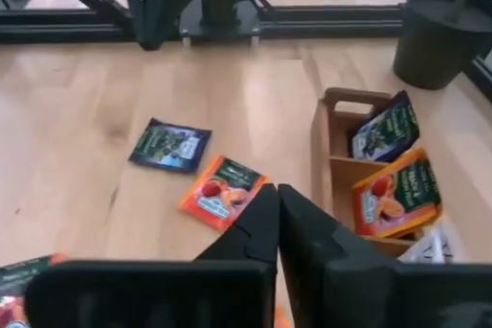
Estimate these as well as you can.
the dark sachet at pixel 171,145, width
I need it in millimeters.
75mm

